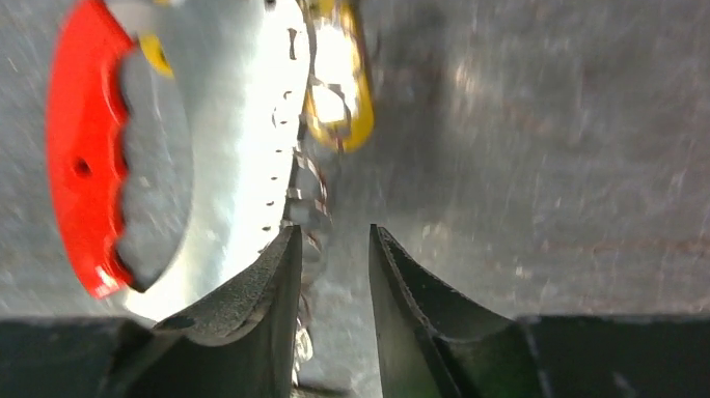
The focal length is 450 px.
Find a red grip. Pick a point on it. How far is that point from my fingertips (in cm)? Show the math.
Where the fingertips would meet: pixel (334, 237), depth ≈ 14.9 cm
Red grip: pixel (87, 113), depth ≈ 15.2 cm
Ahead = object depth - fingertip depth = 15.2 - 14.9 = 0.3 cm
Right of the fingertips ≈ -8.4 cm
Down from the fingertips ≈ -4.2 cm
Distance = √(ahead² + right² + down²) = √(0.3² + (-8.4)² + (-4.2)²) = 9.4 cm
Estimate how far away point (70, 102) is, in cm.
15.0
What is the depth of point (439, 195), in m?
0.153
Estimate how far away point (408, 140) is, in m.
0.147
